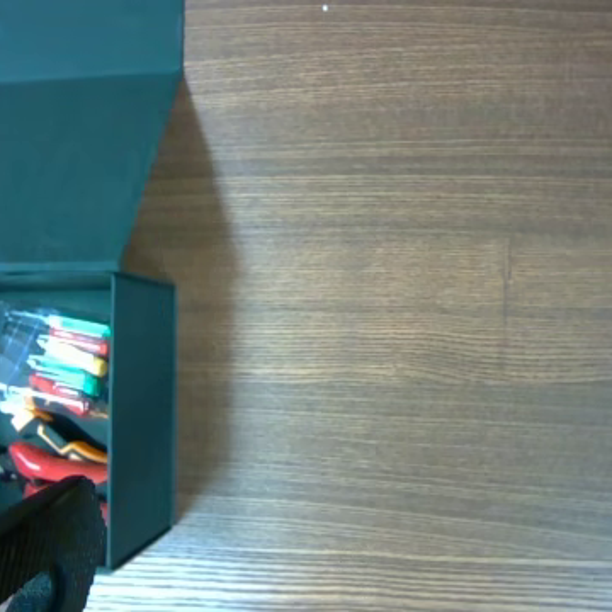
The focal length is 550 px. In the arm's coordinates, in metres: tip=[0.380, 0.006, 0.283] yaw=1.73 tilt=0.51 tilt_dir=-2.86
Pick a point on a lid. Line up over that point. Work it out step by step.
Lid: at (7, 196)
Going straight down, the gripper lands at: (401, 385)
Gap right in the picture ≈ -0.264 m
Gap up in the picture ≈ 0.126 m
Picture right, in the arm's axes = (cos(yaw), sin(yaw)) = (cos(1.73), sin(1.73)) = (-0.159, 0.987)
Picture up, in the arm's axes = (-sin(yaw), cos(yaw)) = (-0.987, -0.159)
Move = gap right × picture right + gap up × picture up = -0.264 × (-0.159, 0.987) + 0.126 × (-0.987, -0.159) = (-0.082, -0.281) m
Target = tip + move = (0.380, 0.006) + (-0.082, -0.281) = (0.298, -0.275) m
Length of the move = √((-0.082)² + (-0.281)²) = 0.293 m
Lined up before moving (within 0.02 m)? 0.293 ≥ 0.02, so no
